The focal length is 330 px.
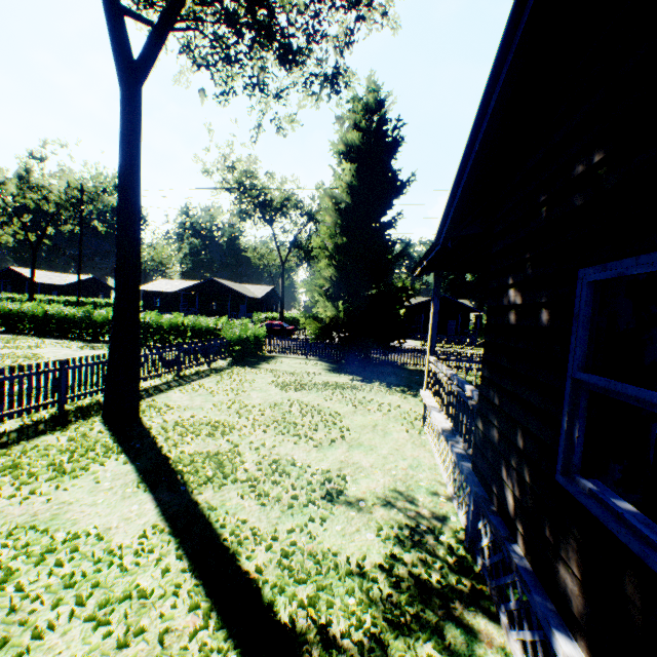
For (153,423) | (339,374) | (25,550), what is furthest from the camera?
(339,374)

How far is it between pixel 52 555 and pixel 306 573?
9.84ft

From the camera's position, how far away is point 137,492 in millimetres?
5266

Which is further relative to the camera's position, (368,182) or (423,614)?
(368,182)

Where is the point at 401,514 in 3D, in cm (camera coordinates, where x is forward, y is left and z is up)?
(506, -113, -287)

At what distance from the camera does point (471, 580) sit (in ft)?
13.0

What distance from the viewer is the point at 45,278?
57.6 m

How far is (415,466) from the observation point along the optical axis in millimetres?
6906

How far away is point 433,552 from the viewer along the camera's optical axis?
4.39 metres

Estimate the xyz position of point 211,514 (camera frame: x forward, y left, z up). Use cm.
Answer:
(484, 172, -275)

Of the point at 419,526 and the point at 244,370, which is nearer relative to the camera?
the point at 419,526

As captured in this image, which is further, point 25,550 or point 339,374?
point 339,374

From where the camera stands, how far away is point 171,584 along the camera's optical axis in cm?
358

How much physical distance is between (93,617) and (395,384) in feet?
41.5

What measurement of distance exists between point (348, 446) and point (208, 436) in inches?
128

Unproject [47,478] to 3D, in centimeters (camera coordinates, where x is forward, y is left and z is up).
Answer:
(539, 460, -247)

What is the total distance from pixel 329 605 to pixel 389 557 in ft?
3.55

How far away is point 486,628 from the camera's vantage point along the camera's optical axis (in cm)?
336

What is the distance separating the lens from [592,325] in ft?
7.82

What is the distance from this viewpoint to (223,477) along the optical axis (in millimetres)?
5859

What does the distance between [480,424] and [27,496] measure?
261 inches

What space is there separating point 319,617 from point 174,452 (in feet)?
15.2

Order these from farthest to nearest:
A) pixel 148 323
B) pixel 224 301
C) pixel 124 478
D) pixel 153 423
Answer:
pixel 224 301, pixel 148 323, pixel 153 423, pixel 124 478
